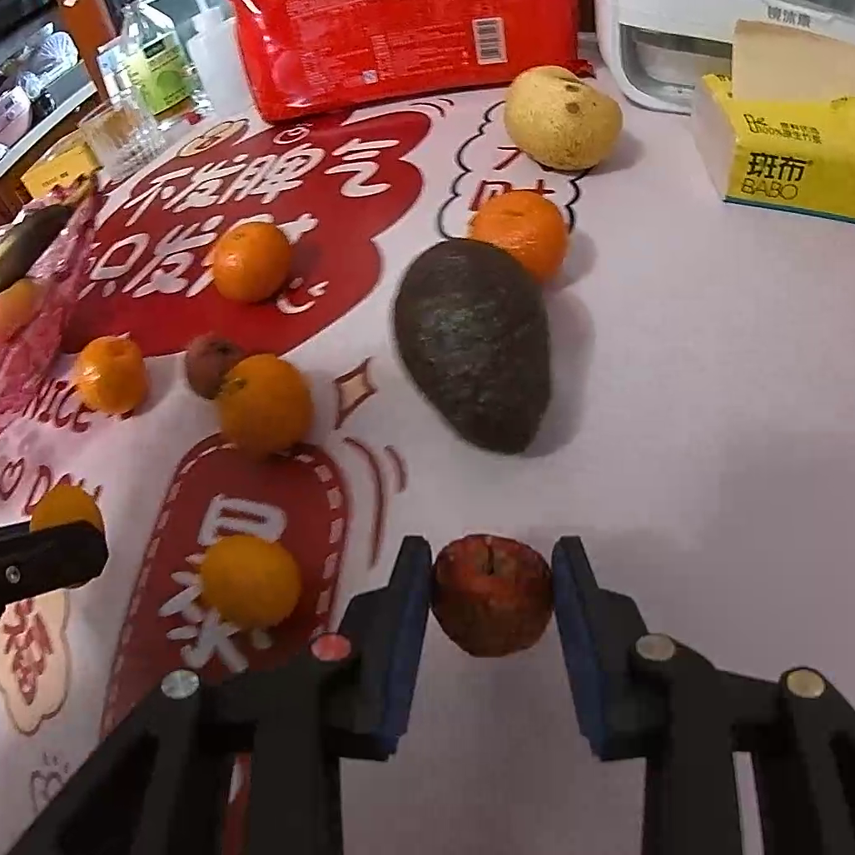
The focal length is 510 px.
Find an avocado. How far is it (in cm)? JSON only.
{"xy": [474, 345], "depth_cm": 15.7}
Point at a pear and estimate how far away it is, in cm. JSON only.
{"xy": [562, 116], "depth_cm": 23.4}
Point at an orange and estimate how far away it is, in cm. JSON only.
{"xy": [520, 235], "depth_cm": 19.9}
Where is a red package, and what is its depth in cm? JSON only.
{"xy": [406, 33], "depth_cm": 31.2}
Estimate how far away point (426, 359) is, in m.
0.165
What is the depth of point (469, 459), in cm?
18.5
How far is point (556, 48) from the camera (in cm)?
33.2
